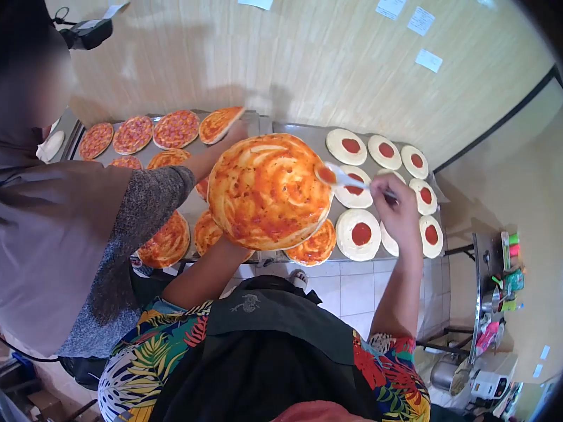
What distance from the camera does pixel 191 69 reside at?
61.3 centimetres

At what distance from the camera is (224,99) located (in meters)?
0.793

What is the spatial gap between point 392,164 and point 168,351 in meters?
1.080

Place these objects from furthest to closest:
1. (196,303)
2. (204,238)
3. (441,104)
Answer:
1. (441,104)
2. (204,238)
3. (196,303)

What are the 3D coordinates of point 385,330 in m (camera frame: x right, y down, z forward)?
(0.201, 0.220, 0.327)

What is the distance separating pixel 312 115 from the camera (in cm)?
91.5

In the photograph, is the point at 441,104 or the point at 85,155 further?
the point at 441,104

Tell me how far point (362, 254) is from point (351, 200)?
216 mm

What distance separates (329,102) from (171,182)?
0.740 metres

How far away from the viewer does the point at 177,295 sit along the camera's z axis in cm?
31.7

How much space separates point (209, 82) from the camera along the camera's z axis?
695 millimetres

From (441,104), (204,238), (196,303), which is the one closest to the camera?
(196,303)

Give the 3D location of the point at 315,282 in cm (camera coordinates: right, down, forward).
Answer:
(23.7, 48.8, 141.2)

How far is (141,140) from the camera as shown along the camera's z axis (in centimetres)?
70.4

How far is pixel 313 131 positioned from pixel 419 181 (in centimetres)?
60.2

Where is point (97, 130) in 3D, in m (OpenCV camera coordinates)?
(-0.832, -0.393, 0.674)

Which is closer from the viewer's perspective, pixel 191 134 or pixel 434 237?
pixel 191 134

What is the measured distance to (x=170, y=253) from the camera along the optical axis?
0.587m

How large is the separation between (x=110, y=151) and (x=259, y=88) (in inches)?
26.56

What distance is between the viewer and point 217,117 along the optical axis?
0.779 m

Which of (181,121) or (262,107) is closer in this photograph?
(181,121)

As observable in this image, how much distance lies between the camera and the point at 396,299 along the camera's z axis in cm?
32.5

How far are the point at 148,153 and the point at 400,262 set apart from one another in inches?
34.74
